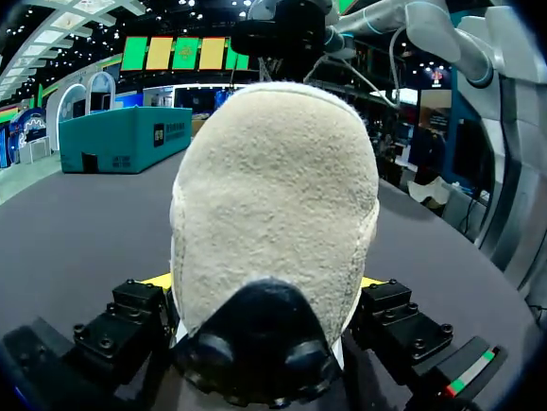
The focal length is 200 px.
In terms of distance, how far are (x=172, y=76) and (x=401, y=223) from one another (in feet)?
17.867

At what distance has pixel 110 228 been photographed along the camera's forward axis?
0.549 ft

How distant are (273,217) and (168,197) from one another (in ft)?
0.828

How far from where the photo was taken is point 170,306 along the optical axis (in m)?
0.073

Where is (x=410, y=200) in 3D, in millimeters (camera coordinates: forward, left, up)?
(362, -299, 9)

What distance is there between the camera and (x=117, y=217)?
18.9 centimetres

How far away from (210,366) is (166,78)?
18.122 ft

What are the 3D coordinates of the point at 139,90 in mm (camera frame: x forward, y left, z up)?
(3610, 3420, 2932)

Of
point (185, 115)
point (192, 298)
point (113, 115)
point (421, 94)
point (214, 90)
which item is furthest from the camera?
point (214, 90)

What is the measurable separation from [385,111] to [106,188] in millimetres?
2917

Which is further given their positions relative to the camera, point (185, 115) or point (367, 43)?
point (367, 43)

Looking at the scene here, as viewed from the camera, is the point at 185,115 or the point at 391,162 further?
the point at 391,162

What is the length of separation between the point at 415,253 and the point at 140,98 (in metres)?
5.687

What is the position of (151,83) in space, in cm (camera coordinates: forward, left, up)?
(364.5, 306.5, 306.2)

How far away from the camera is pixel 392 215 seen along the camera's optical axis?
0.912ft

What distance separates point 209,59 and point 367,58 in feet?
12.422

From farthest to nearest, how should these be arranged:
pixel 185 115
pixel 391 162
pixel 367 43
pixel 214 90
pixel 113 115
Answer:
1. pixel 214 90
2. pixel 391 162
3. pixel 367 43
4. pixel 185 115
5. pixel 113 115

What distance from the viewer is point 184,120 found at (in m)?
0.557

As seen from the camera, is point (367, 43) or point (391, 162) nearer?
point (367, 43)

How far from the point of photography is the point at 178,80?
3.824 metres

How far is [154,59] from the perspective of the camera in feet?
10.883

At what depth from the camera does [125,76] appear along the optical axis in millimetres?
3265

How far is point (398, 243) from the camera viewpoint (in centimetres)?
20.5
